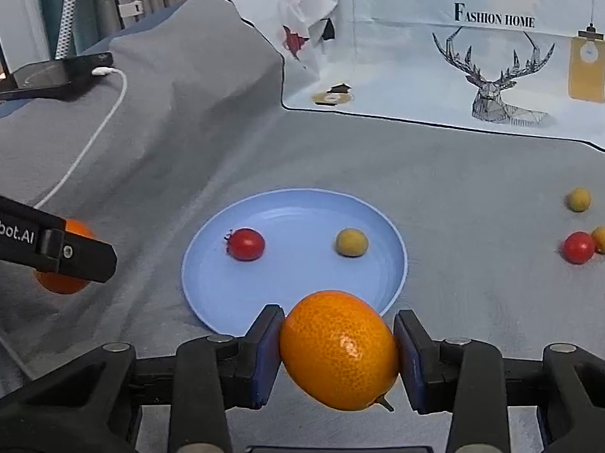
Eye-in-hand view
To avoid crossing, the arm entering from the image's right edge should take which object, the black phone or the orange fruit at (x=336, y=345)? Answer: the orange fruit
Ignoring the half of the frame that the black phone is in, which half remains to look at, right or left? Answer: right
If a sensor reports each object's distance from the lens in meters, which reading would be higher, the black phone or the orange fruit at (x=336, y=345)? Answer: the black phone
